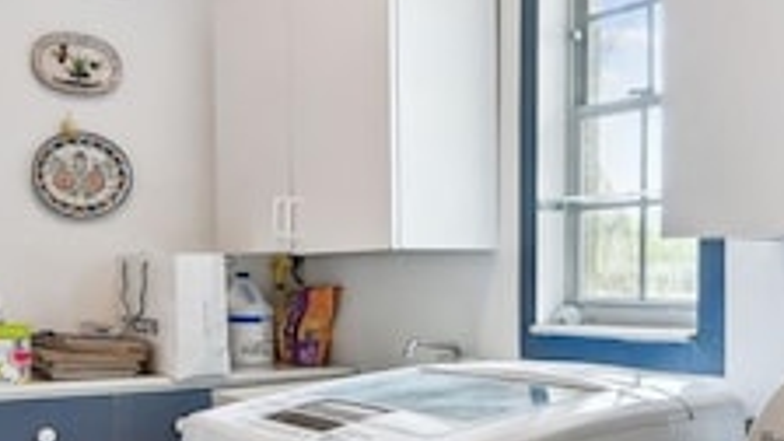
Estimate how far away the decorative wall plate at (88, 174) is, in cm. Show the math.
Endpoints: (30, 174), (134, 174)
Actual size ≈ 32.0 cm
Apparent size = 134 - 30 = 104 px
Focal length ≈ 1010 px
Distance = focal length * actual size / apparent size = 1010 * 32.0 / 104 = 310.8 cm
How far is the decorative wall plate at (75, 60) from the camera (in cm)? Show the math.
Endpoints: (28, 64), (123, 64)
Actual size ≈ 29.1 cm
Apparent size = 123 - 28 = 95 px
Distance = focal length * actual size / apparent size = 1010 * 29.1 / 95 = 309.4 cm
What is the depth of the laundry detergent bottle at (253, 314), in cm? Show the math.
Endpoints: (247, 271), (249, 369)
Actual size ≈ 29.8 cm
Apparent size = sqrt((249 - 247)^2 + (369 - 271)^2) = 98 px
Distance = focal length * actual size / apparent size = 1010 * 29.8 / 98 = 307.1 cm
